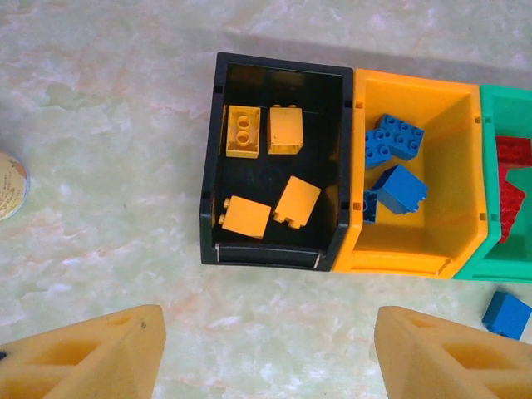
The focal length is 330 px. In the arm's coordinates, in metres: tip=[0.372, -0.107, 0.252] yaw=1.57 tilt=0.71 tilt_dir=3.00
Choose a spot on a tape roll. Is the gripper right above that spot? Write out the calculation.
Tape roll: pixel (9, 185)
Going straight down, the gripper lands at: (241, 273)
Error right in the image ≈ -0.212 m
Error up in the image ≈ 0.075 m
Image right, in the arm's axes = (cos(yaw), sin(yaw)) = (cos(1.57), sin(1.57)) = (0.001, 1.000)
Image up, in the arm's axes = (-sin(yaw), cos(yaw)) = (-1.000, 0.001)
Move = error right × image right + error up × image up = -0.212 × (0.001, 1.000) + 0.075 × (-1.000, 0.001) = (-0.075, -0.212) m
Target = tip + move = (0.372, -0.107) + (-0.075, -0.212) = (0.297, -0.319) m
Distance to move = √((-0.075)² + (-0.212)²) = 0.225 m
Lined up (within 0.02 m)? 0.225 ≥ 0.02, so no
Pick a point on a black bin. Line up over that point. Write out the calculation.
Black bin: pixel (266, 253)
Going straight down, the gripper lands at: (241, 273)
Error right in the image ≈ 0.020 m
Error up in the image ≈ 0.019 m
Image right, in the arm's axes = (cos(yaw), sin(yaw)) = (cos(1.57), sin(1.57)) = (0.001, 1.000)
Image up, in the arm's axes = (-sin(yaw), cos(yaw)) = (-1.000, 0.001)
Move = error right × image right + error up × image up = 0.020 × (0.001, 1.000) + 0.019 × (-1.000, 0.001) = (-0.019, 0.020) m
Target = tip + move = (0.372, -0.107) + (-0.019, 0.020) = (0.353, -0.087) m
Distance to move = √((-0.019)² + 0.020²) = 0.028 m
Lined up before moving (within 0.02 m)? 0.028 ≥ 0.02, so no
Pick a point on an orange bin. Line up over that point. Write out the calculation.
Orange bin: pixel (416, 79)
Going straight down, the gripper lands at: (241, 273)
Error right in the image ≈ 0.149 m
Error up in the image ≈ 0.175 m
Image right, in the arm's axes = (cos(yaw), sin(yaw)) = (cos(1.57), sin(1.57)) = (0.001, 1.000)
Image up, in the arm's axes = (-sin(yaw), cos(yaw)) = (-1.000, 0.001)
Move = error right × image right + error up × image up = 0.149 × (0.001, 1.000) + 0.175 × (-1.000, 0.001) = (-0.175, 0.149) m
Target = tip + move = (0.372, -0.107) + (-0.175, 0.149) = (0.197, 0.042) m
Distance to move = √((-0.175)² + 0.149²) = 0.230 m
Lined up before moving (within 0.02 m)? 0.230 ≥ 0.02, so no
